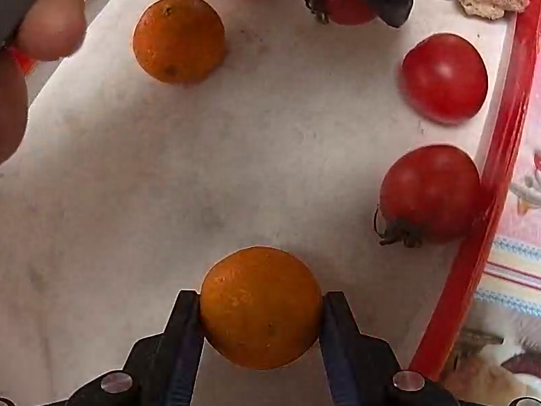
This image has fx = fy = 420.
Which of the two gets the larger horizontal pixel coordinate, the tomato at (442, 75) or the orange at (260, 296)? the tomato
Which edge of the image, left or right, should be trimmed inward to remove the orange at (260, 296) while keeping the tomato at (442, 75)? left
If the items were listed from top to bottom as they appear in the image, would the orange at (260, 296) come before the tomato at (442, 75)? no
